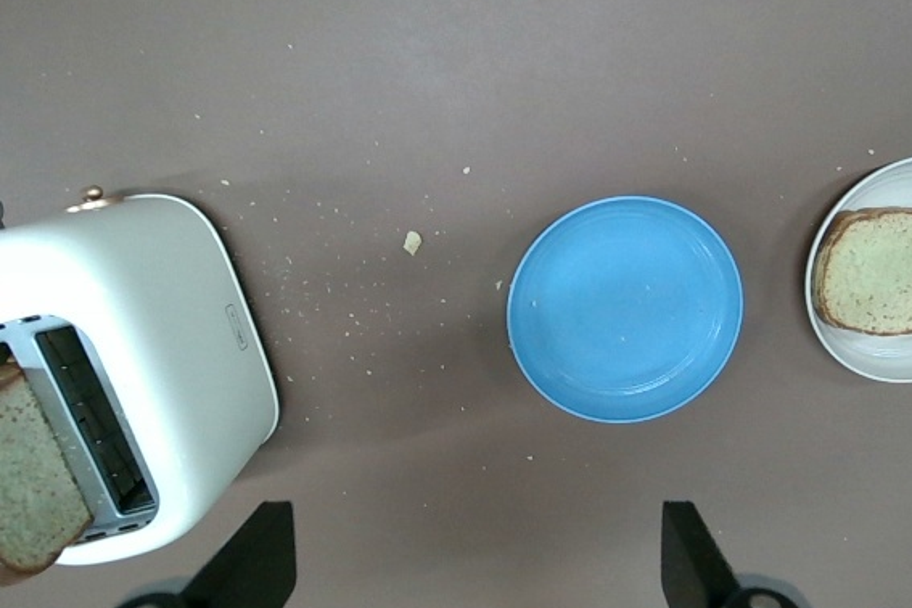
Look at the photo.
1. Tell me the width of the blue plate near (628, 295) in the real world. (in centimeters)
Probably around 19.8 cm.
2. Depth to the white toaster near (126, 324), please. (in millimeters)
Estimated at 372 mm.
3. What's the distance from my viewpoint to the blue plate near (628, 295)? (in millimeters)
It's about 536 mm away.
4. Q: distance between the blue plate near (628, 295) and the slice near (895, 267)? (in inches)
Estimated: 9.1 in.
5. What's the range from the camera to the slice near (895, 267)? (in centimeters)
About 53.1 cm.
